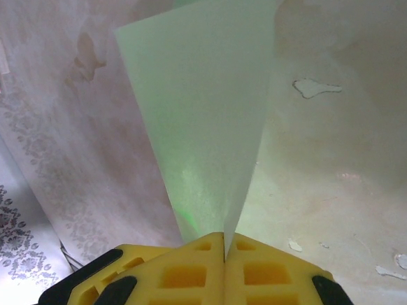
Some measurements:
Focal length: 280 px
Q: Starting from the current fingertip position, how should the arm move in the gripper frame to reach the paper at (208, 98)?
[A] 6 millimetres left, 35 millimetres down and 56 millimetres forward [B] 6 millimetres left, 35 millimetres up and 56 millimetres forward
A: [B]
